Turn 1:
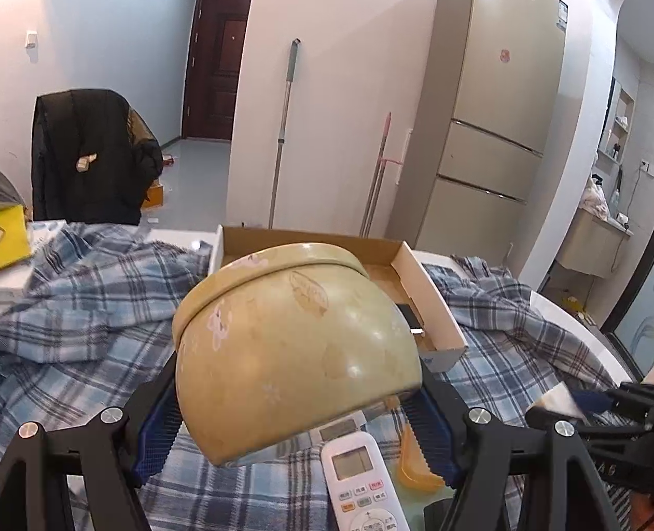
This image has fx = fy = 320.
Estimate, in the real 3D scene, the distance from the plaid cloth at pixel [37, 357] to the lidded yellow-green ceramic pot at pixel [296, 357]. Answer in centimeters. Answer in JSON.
{"value_cm": 25.9}

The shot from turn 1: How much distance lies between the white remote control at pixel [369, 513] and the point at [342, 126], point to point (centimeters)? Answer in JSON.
{"value_cm": 164.4}

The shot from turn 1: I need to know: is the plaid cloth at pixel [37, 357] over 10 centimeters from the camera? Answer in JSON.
{"value": true}

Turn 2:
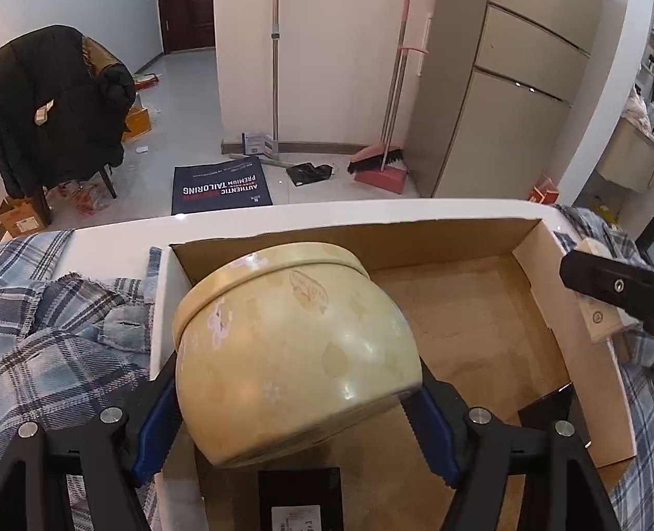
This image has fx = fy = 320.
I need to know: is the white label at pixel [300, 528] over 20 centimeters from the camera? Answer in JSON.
{"value": false}

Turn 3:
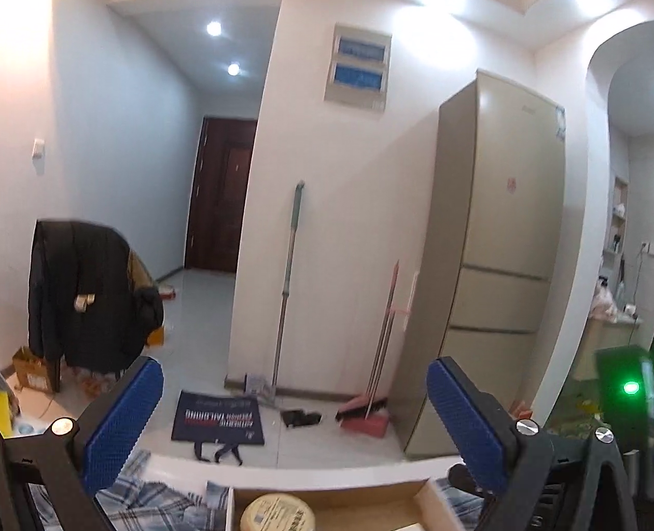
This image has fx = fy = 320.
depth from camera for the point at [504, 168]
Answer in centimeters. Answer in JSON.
{"value_cm": 109.9}

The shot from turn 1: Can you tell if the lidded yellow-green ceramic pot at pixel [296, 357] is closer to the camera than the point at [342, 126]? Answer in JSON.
{"value": true}

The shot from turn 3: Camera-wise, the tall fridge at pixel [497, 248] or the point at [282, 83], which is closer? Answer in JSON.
{"value": "tall fridge at pixel [497, 248]"}

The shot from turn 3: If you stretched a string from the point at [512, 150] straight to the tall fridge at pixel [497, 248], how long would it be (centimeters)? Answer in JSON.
{"value_cm": 40.8}

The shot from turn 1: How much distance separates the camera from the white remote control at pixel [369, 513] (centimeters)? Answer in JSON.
{"value_cm": 15.0}

